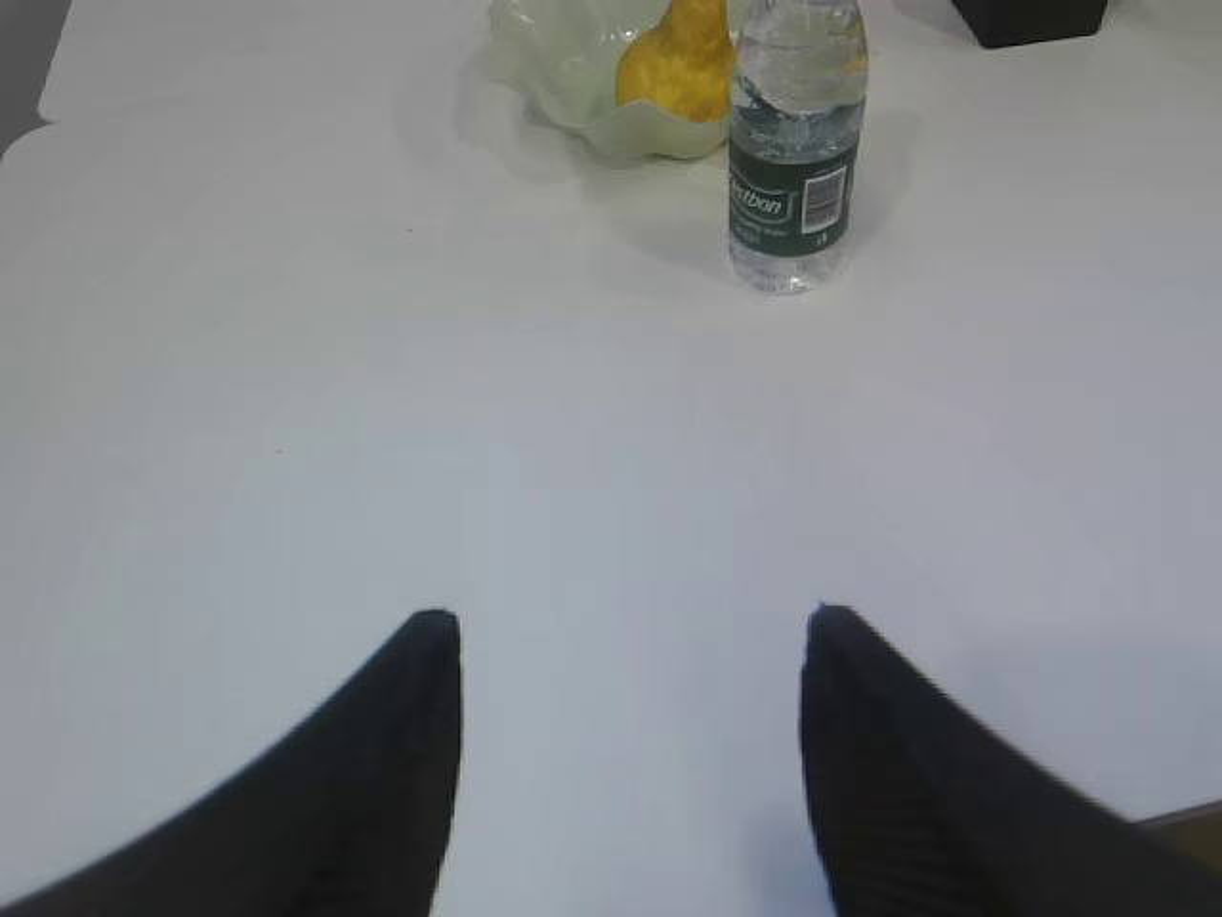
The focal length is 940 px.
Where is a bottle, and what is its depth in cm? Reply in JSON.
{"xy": [795, 146], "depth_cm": 40.4}
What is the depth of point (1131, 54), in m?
0.580
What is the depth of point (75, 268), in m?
0.545
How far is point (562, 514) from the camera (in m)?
0.405
